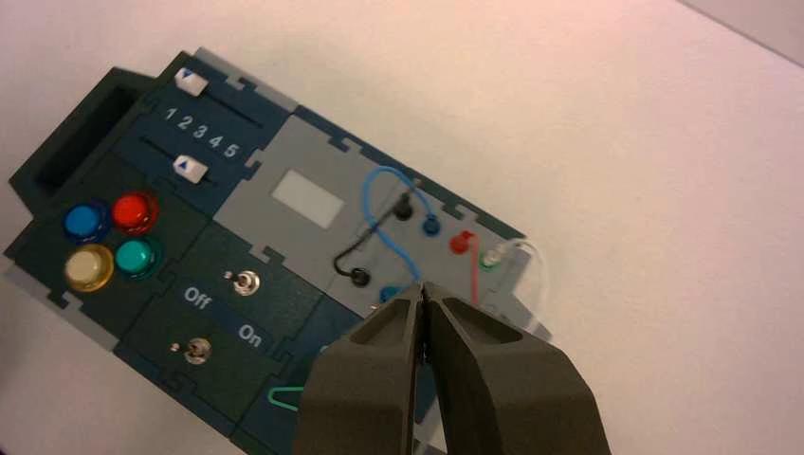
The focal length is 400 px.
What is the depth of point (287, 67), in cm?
41.6
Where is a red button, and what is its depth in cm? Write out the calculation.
Pixel: (135, 209)
Opposite edges: (135, 192), (135, 234)
Size in pixels = 234 - 192 = 42 px
Real size ≈ 3.0 cm
Depth = focal length * real size / size in pixels = 400 * 3.0 / 42 = 28.6 cm
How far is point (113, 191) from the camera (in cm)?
29.3
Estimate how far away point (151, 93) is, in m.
0.312
